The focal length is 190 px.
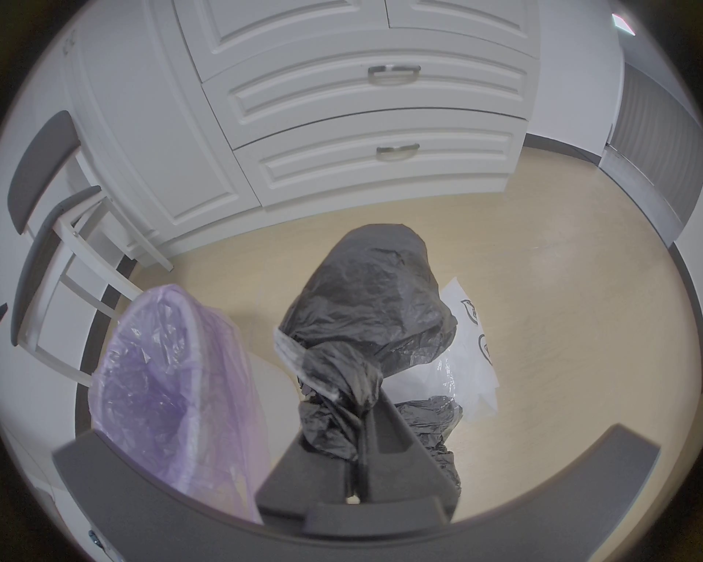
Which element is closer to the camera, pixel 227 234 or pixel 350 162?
pixel 350 162

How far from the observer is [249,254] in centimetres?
53.5

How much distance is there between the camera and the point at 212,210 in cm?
49.0

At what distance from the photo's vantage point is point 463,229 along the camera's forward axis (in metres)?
0.448

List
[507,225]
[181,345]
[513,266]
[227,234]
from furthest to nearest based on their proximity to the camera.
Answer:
[227,234] → [507,225] → [513,266] → [181,345]

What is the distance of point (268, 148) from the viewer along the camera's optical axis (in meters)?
0.376

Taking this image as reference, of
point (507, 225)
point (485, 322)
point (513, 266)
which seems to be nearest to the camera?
point (485, 322)

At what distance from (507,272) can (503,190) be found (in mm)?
371

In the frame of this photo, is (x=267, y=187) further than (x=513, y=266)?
Yes

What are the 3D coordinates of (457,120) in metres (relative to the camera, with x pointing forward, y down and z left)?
(0.336, -0.389, -0.258)

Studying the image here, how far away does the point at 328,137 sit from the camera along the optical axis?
14.68 inches

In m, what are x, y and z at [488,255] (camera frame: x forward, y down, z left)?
(0.391, -0.061, -0.328)

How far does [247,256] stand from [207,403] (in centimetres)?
51.4

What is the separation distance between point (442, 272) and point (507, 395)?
269 mm

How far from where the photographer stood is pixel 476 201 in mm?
508

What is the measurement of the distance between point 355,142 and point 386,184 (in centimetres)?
15.2

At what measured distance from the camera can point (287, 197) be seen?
1.631 feet

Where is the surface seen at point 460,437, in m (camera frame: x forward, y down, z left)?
(0.218, 0.242, -0.169)

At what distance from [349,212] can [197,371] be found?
0.537 meters

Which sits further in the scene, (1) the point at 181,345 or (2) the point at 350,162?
(2) the point at 350,162

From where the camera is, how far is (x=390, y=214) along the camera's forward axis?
20.41 inches

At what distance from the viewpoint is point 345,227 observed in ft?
1.702

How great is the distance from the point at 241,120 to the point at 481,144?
1.973 ft
